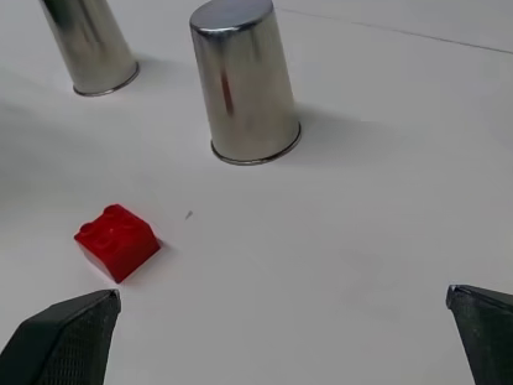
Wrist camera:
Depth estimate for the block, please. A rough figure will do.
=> Somewhere near 10 inches.
